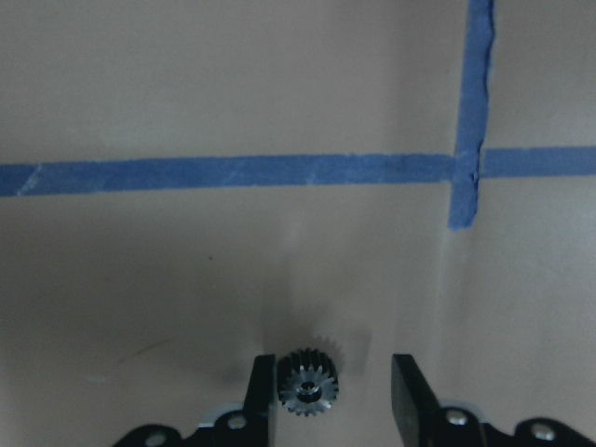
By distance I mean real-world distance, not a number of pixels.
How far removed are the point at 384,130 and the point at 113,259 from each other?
9.8 centimetres

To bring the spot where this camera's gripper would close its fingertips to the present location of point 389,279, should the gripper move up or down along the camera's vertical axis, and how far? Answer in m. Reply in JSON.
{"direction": "up", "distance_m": 0.038}

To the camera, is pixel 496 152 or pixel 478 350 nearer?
pixel 496 152

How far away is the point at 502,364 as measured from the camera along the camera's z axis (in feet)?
0.55

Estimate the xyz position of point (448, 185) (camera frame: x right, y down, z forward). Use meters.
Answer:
(0.050, -0.013, 0.146)

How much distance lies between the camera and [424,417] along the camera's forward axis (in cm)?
11.7

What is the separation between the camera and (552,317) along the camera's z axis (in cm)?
16.4

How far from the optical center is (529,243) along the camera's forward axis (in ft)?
0.51

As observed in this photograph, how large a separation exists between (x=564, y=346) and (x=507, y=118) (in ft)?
0.31

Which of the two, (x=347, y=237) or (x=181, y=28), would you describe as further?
(x=347, y=237)

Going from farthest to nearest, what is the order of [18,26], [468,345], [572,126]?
[468,345] > [572,126] > [18,26]

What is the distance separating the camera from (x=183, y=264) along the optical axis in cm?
14.6

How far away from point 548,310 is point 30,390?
0.635 feet

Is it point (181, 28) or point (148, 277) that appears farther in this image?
point (148, 277)

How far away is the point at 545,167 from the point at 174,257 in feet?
0.42

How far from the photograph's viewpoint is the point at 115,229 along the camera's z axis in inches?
5.54

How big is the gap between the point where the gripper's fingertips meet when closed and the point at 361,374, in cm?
1.2

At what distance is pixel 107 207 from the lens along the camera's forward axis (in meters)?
0.14

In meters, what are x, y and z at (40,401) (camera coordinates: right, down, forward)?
(-0.095, 0.064, 0.157)

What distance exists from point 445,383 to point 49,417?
15.0cm

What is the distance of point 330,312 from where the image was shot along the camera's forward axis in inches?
6.13

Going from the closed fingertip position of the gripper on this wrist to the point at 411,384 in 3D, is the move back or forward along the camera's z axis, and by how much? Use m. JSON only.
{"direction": "back", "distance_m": 0.027}

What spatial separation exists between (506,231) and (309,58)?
9.0cm

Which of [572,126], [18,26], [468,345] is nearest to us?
[18,26]

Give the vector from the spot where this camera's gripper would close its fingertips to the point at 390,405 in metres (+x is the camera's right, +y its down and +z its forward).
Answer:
(0.023, 0.013, 0.009)

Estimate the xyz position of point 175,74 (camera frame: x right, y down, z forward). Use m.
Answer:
(-0.037, -0.045, 0.129)

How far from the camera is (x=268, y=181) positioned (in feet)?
0.46
